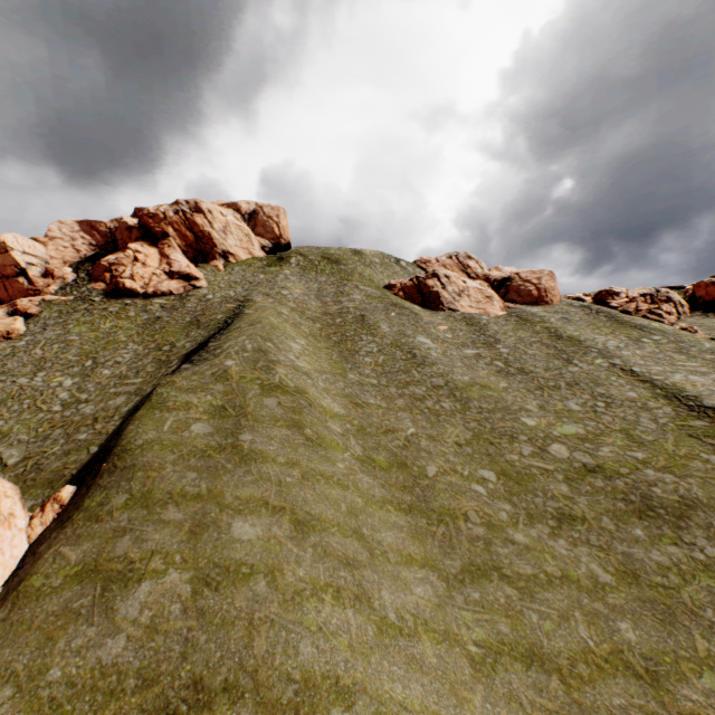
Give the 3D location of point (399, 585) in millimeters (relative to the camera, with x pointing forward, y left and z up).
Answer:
(14172, -1661, -9057)

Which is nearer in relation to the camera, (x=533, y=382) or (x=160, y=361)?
(x=533, y=382)

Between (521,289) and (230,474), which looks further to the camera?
(521,289)

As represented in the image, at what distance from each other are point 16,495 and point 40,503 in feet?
12.4

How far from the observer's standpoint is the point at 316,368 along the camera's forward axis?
30703 mm

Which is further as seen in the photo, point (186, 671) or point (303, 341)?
point (303, 341)

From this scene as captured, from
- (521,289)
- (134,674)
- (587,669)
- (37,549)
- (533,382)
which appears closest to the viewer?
(134,674)

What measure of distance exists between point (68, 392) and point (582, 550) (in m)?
39.3

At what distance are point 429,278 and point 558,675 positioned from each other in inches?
1849

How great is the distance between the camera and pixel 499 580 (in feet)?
51.3

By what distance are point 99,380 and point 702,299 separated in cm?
7870

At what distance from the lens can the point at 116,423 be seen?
86.7 ft

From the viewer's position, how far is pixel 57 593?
39.7ft

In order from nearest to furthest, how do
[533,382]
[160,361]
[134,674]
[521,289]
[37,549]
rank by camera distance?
[134,674] → [37,549] → [533,382] → [160,361] → [521,289]

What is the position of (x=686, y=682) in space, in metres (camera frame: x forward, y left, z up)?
(12.39, -11.40, -11.25)

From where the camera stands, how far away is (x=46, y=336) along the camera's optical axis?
1522 inches

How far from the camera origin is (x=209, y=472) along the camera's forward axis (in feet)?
56.3

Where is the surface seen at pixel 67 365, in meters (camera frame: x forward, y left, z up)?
(34.91, 28.31, -0.82)

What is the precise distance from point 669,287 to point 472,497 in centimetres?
6671

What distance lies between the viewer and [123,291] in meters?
47.7

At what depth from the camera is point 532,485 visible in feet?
69.2

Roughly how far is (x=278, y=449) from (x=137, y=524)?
23.1 feet

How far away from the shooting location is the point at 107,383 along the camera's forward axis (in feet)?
106
